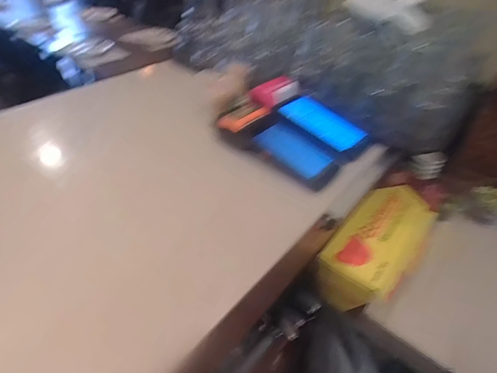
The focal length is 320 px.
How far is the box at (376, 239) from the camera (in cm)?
65.9
